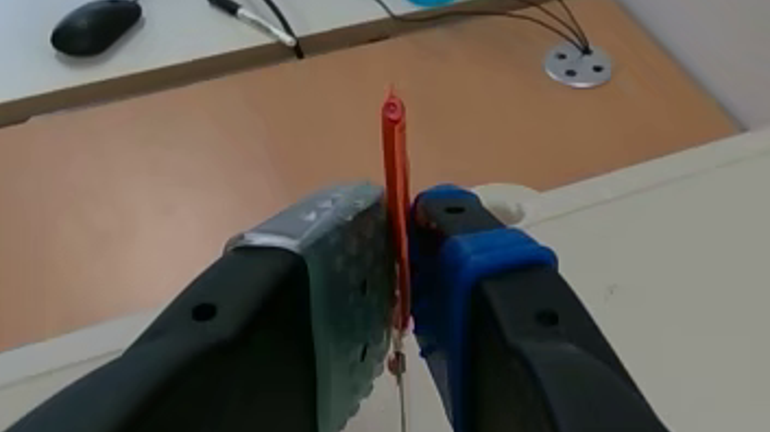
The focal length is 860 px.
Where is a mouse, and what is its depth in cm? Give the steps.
Pixel: (101, 22)
Edges: (55, 48), (139, 6)
Apparent size = √((139 - 55)² + (48 - 6)²) = 94 px
Real size ≈ 9.7 cm
Depth = focal length × real size / apparent size = 860 × 9.7 / 94 = 88.7 cm
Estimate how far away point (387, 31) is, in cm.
94.5
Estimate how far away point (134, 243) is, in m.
0.720
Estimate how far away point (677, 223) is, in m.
0.457
